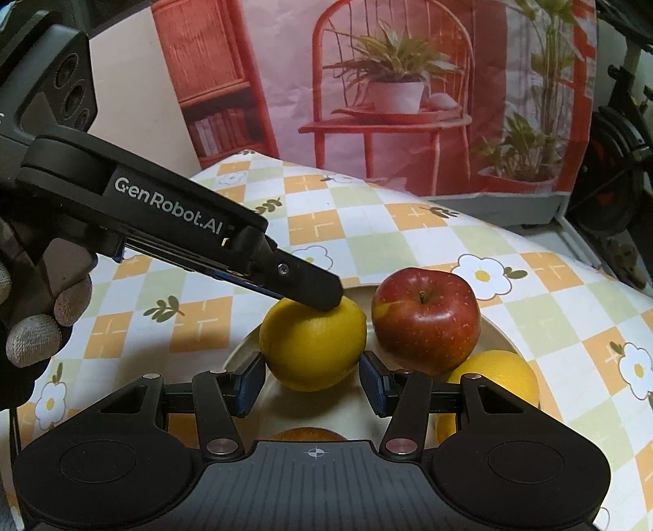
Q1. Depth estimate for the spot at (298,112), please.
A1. 64.0 centimetres

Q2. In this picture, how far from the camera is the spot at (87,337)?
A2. 25.2 centimetres

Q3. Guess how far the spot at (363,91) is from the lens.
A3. 60.9 centimetres

